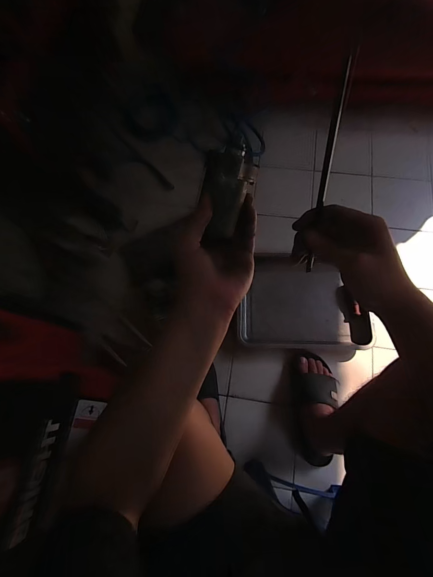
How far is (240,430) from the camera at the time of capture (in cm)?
78.7

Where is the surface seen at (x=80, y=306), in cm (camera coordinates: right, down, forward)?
(-41.9, 5.4, 87.9)

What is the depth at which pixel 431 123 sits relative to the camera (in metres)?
1.037

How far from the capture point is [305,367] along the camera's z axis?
0.787 m

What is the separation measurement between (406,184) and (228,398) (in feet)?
3.028

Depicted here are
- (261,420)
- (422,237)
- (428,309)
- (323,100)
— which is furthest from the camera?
(323,100)

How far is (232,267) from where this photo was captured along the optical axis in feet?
1.052

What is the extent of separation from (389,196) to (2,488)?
122.6 centimetres

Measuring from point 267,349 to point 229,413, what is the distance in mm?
208

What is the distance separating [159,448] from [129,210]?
2.673 feet

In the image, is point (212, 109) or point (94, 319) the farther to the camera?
point (212, 109)

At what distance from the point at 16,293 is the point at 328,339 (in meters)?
0.837

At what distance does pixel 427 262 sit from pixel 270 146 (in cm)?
66.1

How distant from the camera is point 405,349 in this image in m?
0.310

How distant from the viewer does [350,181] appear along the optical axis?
1.016 m

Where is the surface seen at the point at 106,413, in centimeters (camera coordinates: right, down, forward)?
(-11.7, 13.3, 30.4)

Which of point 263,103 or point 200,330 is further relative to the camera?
point 263,103

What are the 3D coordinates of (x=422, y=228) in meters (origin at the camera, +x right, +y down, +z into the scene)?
(0.669, -0.194, 0.926)

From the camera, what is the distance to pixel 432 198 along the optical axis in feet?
3.133

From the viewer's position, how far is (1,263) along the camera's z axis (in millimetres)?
660

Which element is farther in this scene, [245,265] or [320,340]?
[320,340]

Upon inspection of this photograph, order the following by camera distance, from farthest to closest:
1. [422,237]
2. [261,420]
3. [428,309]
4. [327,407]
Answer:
[422,237], [261,420], [327,407], [428,309]

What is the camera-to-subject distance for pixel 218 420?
741 millimetres
